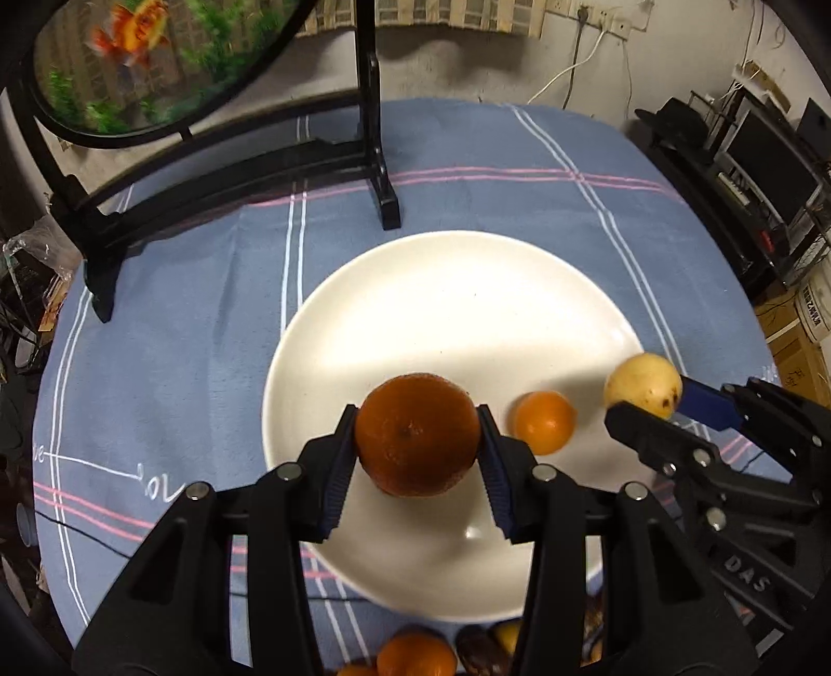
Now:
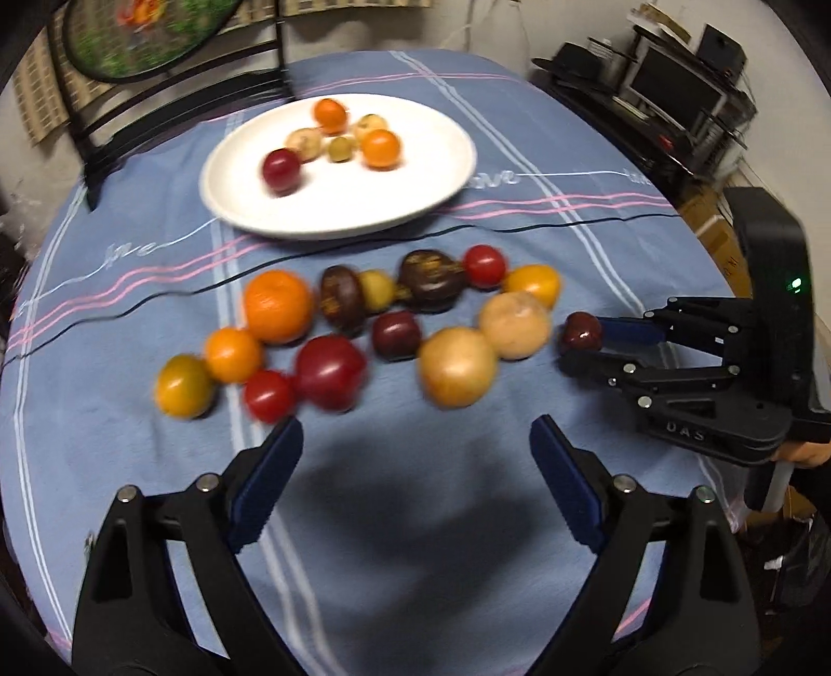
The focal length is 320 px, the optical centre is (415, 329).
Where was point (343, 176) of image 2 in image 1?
hidden
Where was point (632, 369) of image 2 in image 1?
moved
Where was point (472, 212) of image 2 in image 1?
hidden
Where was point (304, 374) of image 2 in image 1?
out of view
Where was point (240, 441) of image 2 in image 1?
out of view
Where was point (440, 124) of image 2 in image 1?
[617, 335]
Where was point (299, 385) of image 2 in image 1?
out of view
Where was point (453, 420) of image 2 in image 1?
out of view
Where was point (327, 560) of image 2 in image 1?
out of view
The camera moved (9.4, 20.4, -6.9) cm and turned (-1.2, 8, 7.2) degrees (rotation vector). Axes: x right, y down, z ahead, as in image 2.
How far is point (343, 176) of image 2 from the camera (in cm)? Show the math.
Match in image 1: hidden, so can't triangulate
Estimated depth ≈ 26.4 cm
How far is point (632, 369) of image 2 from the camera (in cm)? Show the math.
Match in image 1: it moved, so can't triangulate
Estimated depth ≈ 13.6 cm
